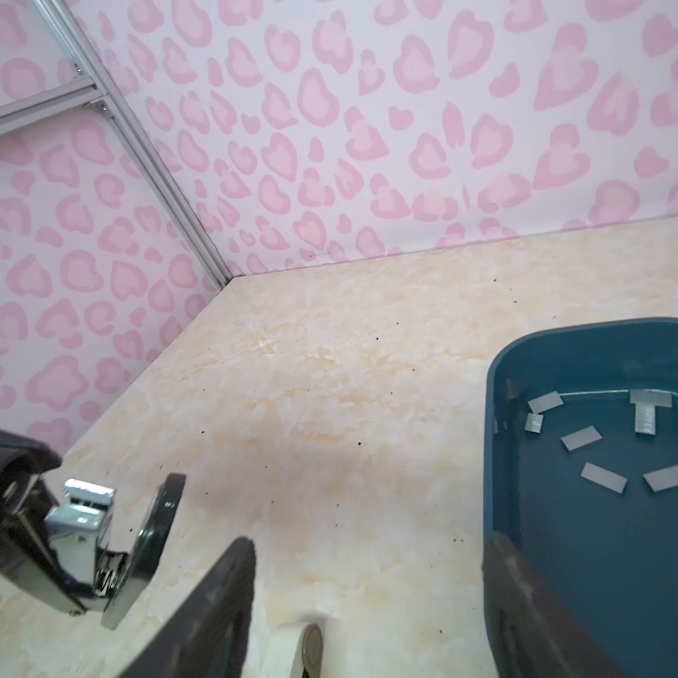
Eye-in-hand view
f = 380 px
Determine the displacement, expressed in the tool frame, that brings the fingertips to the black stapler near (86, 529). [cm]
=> left: 9.7 / down: 2.7 / forward: 3.0
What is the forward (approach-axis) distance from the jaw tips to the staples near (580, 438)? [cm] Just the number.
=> 17.1
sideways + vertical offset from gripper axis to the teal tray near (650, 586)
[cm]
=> right: 17.1 / down: 13.7
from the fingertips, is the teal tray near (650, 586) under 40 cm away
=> yes
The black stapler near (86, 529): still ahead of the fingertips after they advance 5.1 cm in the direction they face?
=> no
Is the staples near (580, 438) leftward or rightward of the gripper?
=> right
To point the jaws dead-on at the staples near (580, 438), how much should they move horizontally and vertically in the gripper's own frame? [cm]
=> right: 17.2 / down: 11.2
